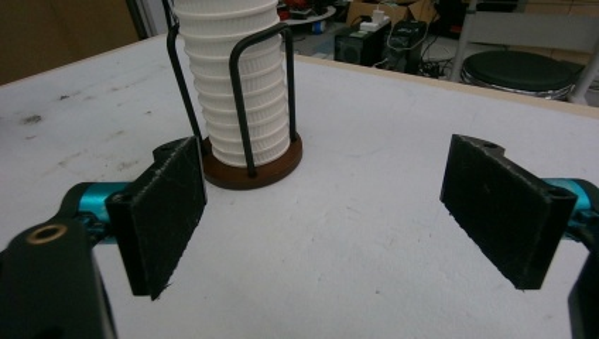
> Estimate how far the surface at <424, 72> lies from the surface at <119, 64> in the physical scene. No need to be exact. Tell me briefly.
The Euclidean distance from the surface at <119, 64> to the surface at <424, 72> measures 180 cm.
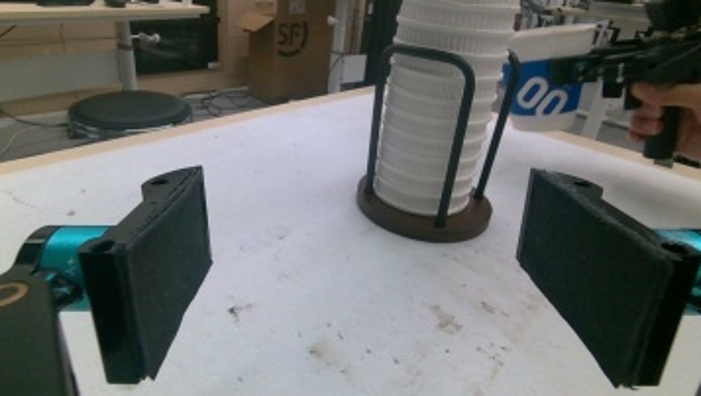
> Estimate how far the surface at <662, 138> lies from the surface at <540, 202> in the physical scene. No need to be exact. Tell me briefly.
The Euclidean distance from the surface at <540, 202> to the surface at <662, 138> measures 38 cm.
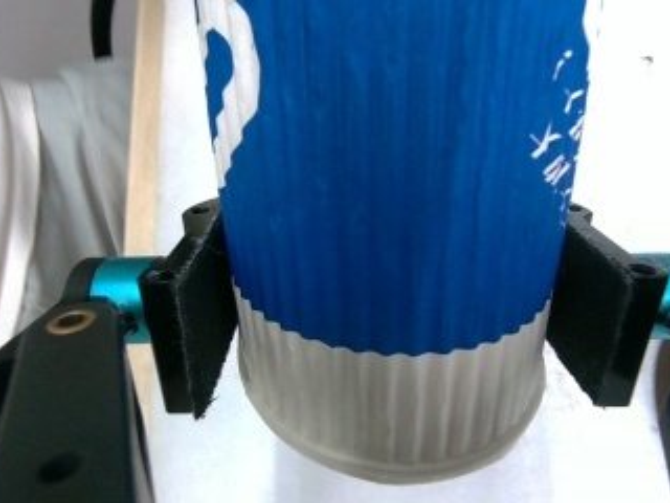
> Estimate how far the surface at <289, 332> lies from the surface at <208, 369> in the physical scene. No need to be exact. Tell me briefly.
The Euclidean distance from the surface at <208, 369> to the surface at <289, 332> measures 2 cm.
